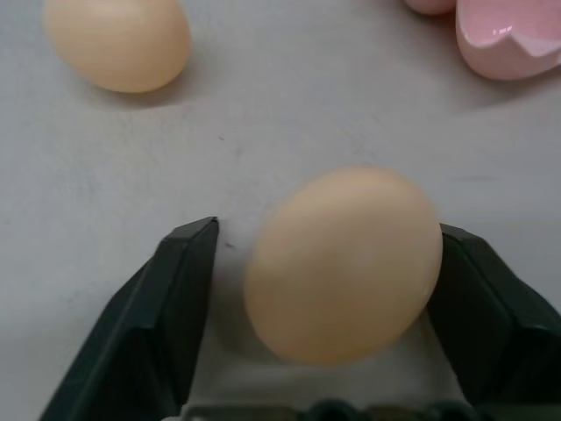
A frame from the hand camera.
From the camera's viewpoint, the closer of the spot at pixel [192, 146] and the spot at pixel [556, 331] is the spot at pixel [556, 331].
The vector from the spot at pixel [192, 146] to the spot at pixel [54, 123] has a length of 5 centimeters.
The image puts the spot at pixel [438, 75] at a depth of 13 centimeters.
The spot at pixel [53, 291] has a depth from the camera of 9 centimeters.
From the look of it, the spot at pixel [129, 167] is 11 centimeters from the camera.
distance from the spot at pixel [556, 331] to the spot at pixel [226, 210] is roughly 8 centimeters
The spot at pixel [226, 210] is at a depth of 11 centimeters.
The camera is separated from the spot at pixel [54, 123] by 12 centimeters.
